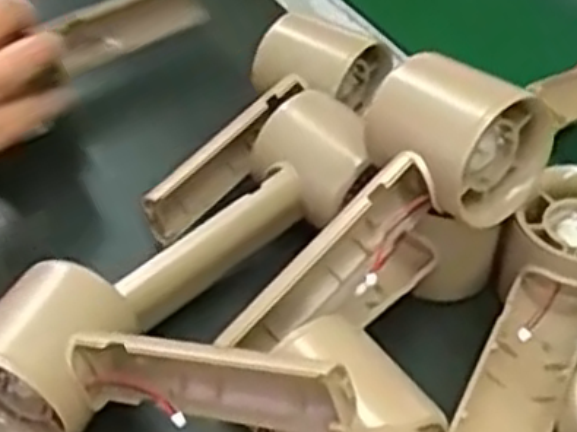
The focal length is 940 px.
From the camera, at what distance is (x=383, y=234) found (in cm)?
38.7

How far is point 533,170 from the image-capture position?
39.5 cm

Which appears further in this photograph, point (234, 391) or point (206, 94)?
point (206, 94)

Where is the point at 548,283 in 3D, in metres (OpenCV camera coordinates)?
(0.106, 0.028, 0.388)

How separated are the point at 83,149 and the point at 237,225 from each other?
0.566 feet

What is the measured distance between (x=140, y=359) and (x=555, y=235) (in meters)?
0.180

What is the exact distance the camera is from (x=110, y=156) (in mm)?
564

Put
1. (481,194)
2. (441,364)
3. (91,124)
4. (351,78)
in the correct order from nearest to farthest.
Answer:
(481,194) < (441,364) < (351,78) < (91,124)

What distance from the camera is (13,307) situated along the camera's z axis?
13.91 inches

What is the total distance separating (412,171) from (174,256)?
109 millimetres

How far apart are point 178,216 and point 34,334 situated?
0.408 ft

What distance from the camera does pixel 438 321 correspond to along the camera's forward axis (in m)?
0.433

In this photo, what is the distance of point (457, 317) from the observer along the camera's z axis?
1.423ft

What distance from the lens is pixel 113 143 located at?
562mm

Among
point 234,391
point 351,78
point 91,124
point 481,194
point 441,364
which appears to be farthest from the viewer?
point 91,124

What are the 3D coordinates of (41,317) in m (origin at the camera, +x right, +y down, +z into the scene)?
(-0.094, 0.039, 0.359)

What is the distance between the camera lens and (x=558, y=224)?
1.318 ft

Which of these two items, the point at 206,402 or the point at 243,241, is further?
the point at 243,241

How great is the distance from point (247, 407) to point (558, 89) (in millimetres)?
272

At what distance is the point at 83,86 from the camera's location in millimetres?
540

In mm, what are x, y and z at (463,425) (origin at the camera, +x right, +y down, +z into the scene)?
(65, 78, 355)

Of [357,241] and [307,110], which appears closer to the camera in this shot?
[357,241]

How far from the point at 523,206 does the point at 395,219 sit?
0.190 feet
